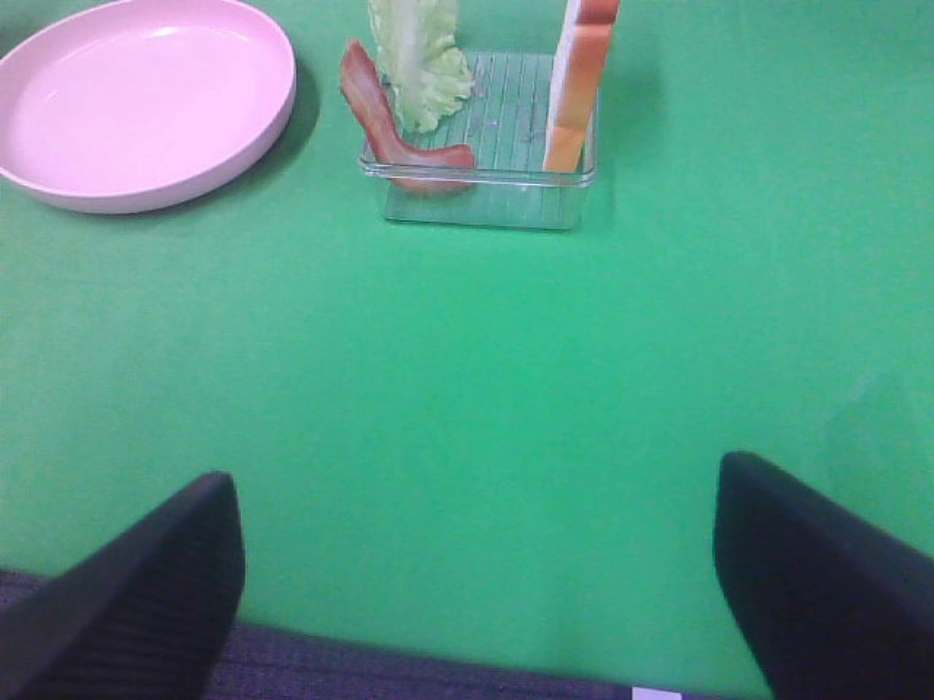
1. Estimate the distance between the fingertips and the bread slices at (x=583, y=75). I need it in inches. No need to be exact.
~11 inches.
